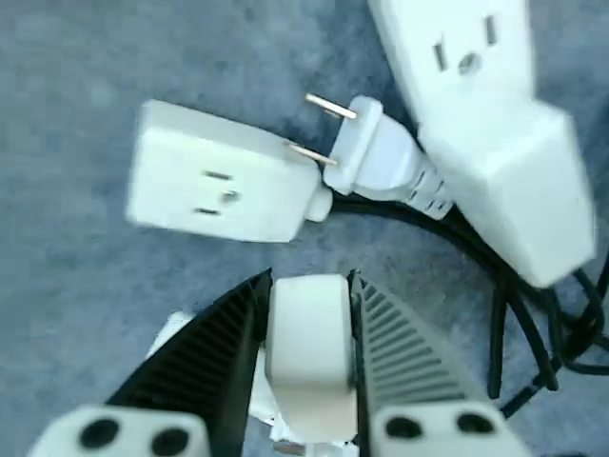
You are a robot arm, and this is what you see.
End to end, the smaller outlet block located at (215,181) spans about 6 cm.
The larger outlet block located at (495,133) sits 9 cm from the camera.
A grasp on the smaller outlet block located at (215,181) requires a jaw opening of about 3 cm.
